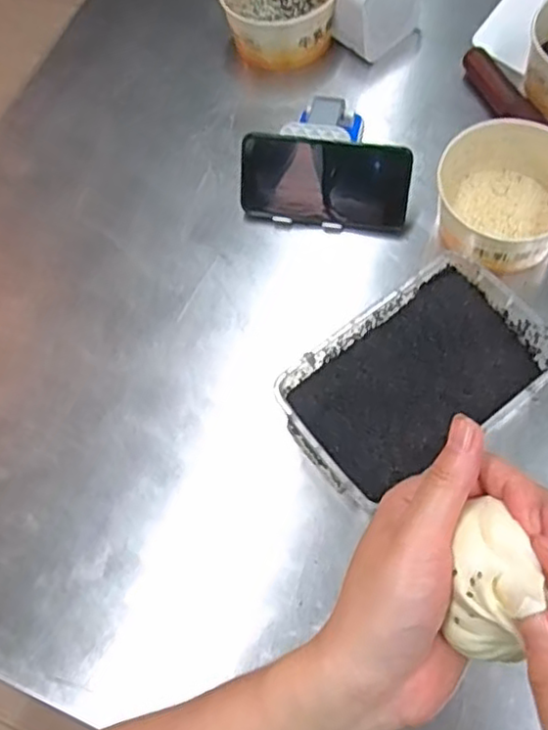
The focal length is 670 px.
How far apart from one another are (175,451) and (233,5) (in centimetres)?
53.5

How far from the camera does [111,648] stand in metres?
0.538

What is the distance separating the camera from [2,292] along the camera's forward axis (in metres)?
0.681

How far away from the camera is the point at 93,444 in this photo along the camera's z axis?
1.965ft

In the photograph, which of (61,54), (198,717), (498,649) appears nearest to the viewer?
(498,649)

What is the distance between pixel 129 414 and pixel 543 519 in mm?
416

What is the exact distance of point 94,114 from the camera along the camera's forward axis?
0.761 m

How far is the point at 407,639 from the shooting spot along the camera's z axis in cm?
26.1

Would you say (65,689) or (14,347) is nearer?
(65,689)

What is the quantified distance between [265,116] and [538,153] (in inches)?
11.86

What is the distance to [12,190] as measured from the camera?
728mm

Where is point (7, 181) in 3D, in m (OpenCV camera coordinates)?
(-0.289, -0.199, 0.733)

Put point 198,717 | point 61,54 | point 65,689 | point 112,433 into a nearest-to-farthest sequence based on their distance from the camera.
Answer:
1. point 198,717
2. point 65,689
3. point 112,433
4. point 61,54

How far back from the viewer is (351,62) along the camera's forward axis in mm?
759

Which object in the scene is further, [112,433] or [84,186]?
[84,186]

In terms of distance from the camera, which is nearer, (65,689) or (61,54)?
(65,689)

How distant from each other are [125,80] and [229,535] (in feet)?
1.758

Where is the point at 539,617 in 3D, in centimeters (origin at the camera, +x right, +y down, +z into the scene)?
(9.6, 9.2, 23.8)

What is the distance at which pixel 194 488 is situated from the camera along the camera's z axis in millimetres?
584

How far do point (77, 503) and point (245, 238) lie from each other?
0.300 m

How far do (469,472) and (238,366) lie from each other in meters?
0.379

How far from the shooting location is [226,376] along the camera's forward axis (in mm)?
623

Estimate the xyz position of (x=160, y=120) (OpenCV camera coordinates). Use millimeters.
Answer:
(-126, -273, 748)
